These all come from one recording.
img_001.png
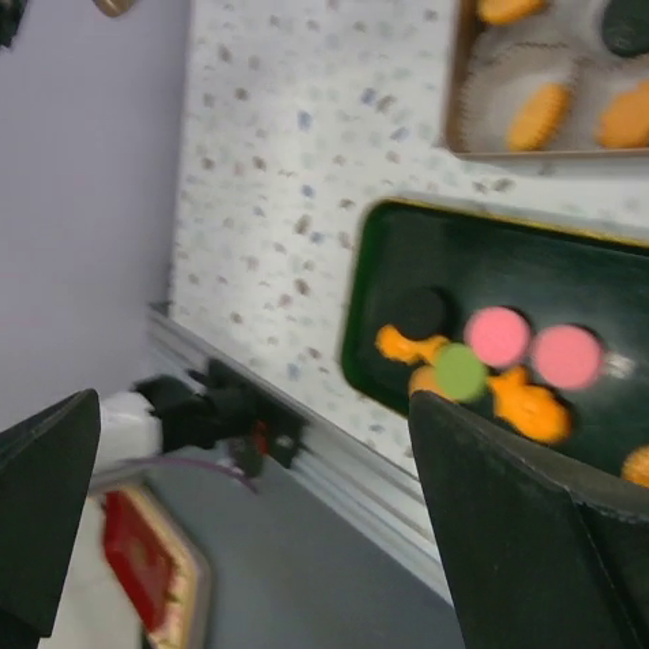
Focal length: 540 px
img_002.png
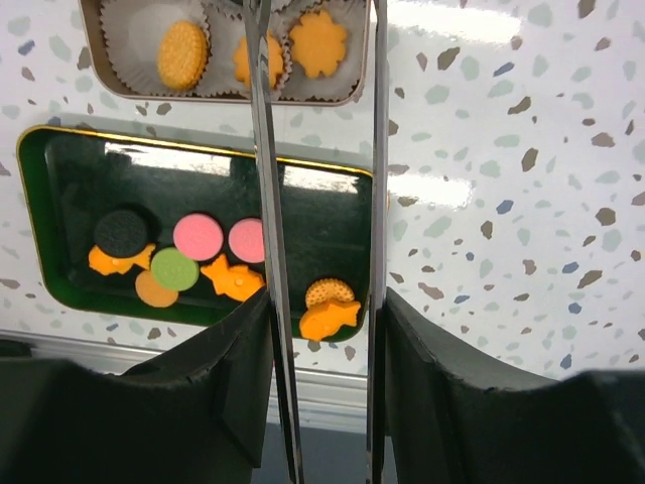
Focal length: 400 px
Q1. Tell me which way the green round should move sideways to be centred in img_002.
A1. Right

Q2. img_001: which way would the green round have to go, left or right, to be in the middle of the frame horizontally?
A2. Left

